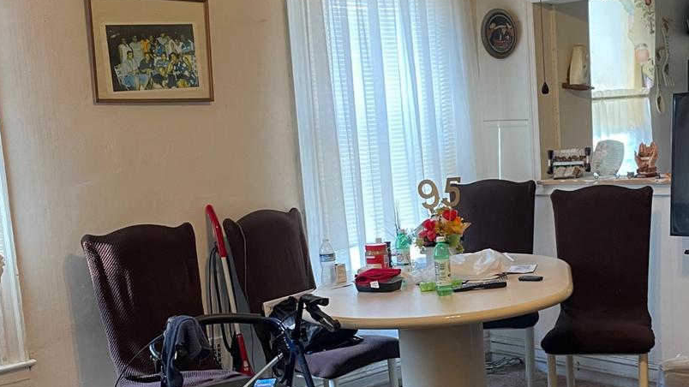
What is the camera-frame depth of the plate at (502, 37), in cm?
543.7
